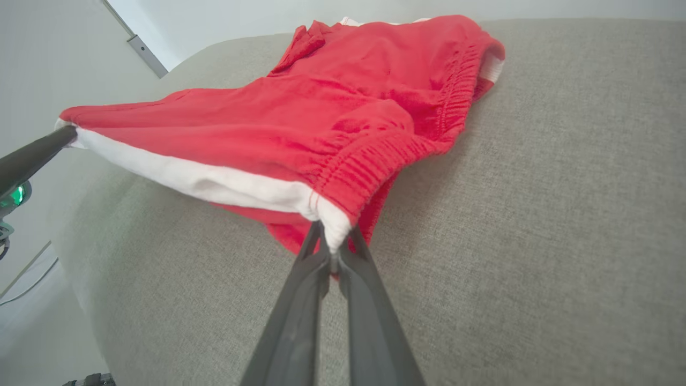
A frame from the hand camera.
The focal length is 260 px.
Estimate the distance from the camera to the point at (147, 349). Roughly is fine. Reply in plain English.
Answer: Along the camera's viewing axis, the point at (147, 349) is 0.18 m out.
Camera-to-point at (244, 336) range? Roughly is fine. Reply in plain English.
Answer: In this image, the depth of the point at (244, 336) is roughly 0.15 m.
Work out how far the point at (333, 313) is from the camera's viewpoint. Roughly is fine. Reply in plain English.
Answer: Measured from the camera, the point at (333, 313) is 0.14 m away.
Find the distance between the point at (501, 90) and the camera. Roughly is fine. Reply in plain English.
Answer: The distance from the camera to the point at (501, 90) is 0.20 m.
depth from camera for the point at (612, 123)
Roughly is fine. Reply in plain English.
Answer: The distance between the camera and the point at (612, 123) comes out to 0.15 m.
need distance the point at (333, 313) to the point at (324, 19)
Roughly is fine. Reply in plain English.
Answer: Measured point to point, the point at (333, 313) and the point at (324, 19) are 0.63 m apart.
Which lies at a shorter distance from the camera: the point at (593, 101) or the point at (324, 19)? Reply in plain English.
Answer: Of the point at (593, 101) and the point at (324, 19), the camera is closer to the point at (593, 101).
